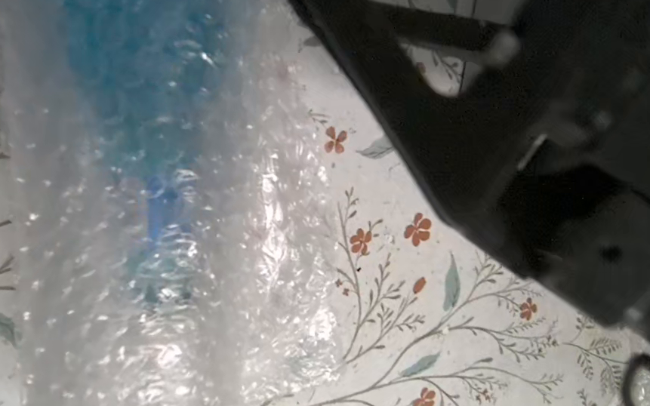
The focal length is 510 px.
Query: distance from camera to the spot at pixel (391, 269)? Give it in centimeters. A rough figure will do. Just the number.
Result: 27
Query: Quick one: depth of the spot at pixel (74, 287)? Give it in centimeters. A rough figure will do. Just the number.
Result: 14
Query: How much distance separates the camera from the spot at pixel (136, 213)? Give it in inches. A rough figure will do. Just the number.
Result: 6
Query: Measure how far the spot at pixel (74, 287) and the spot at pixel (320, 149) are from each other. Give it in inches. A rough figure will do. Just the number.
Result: 5
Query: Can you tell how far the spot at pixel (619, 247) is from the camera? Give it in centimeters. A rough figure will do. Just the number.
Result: 10
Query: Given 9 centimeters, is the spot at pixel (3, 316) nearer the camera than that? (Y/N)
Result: N.
